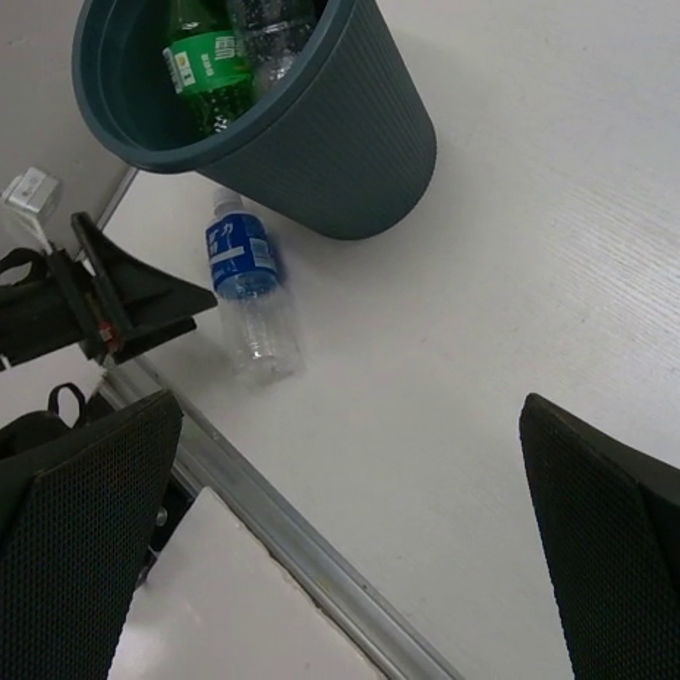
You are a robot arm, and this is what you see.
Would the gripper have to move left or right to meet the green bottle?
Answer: Left
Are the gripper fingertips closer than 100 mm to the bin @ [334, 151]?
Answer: Nope
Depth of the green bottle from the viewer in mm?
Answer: 425 mm
